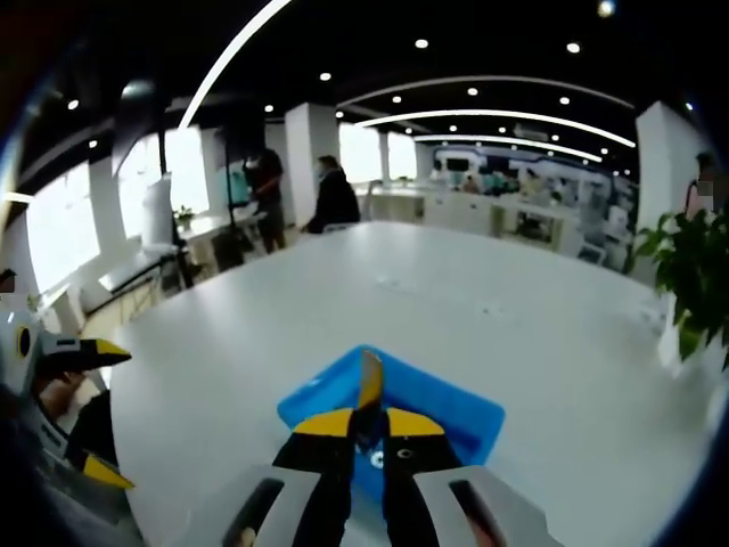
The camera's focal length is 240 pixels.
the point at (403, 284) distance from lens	52 cm
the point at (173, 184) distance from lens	269 cm
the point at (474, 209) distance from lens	223 cm
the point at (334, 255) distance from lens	71 cm
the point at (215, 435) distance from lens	20 cm
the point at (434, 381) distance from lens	21 cm
